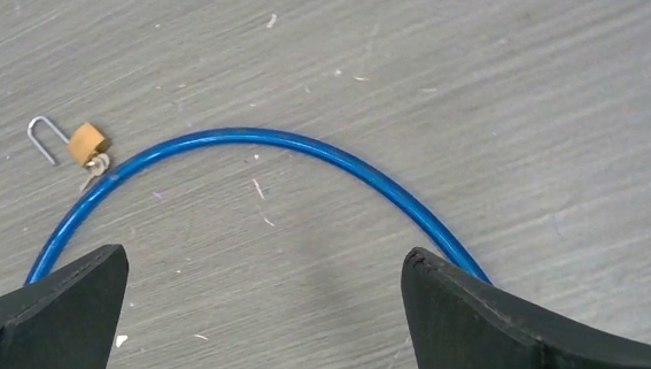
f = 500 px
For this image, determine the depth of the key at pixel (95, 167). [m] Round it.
about 0.38 meters
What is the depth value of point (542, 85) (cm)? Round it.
about 35 centimeters
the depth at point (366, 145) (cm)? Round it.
about 36 centimeters
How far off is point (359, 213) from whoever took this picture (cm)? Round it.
about 35 centimeters
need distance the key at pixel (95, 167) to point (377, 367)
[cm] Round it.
about 26 centimeters
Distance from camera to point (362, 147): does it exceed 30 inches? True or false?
false
